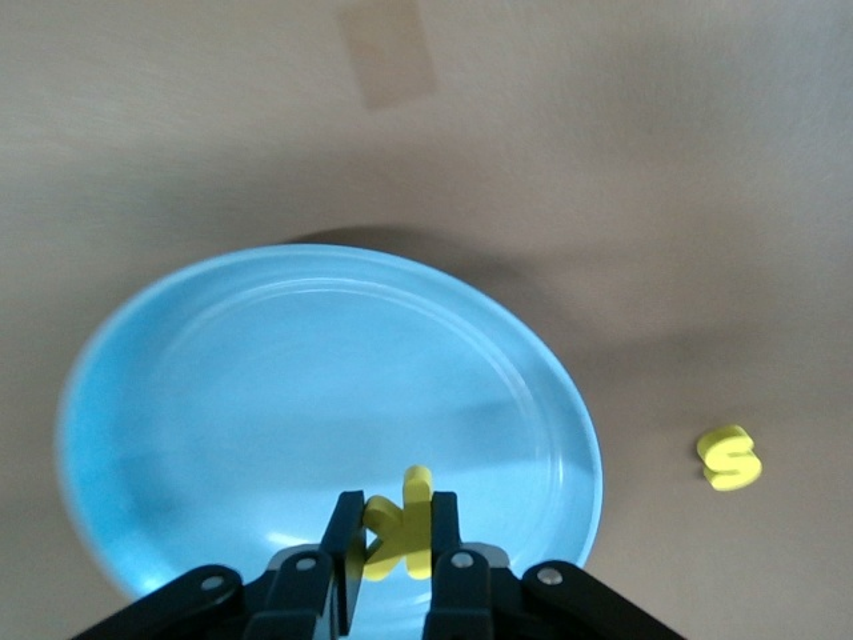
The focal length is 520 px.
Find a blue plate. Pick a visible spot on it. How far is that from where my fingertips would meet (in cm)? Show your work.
Where the fingertips would meet: pixel (398, 521), depth ≈ 16.4 cm
Blue plate: pixel (271, 380), depth ≈ 19.5 cm
Ahead = object depth - fingertip depth = 19.5 - 16.4 = 3.1 cm
Right of the fingertips ≈ -5.0 cm
Down from the fingertips ≈ -4.1 cm
Distance = √(ahead² + right² + down²) = √(3.1² + (-5.0)² + (-4.1)²) = 7.2 cm
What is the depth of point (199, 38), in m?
0.16
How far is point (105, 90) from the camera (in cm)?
16.3
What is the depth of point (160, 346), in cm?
18.3
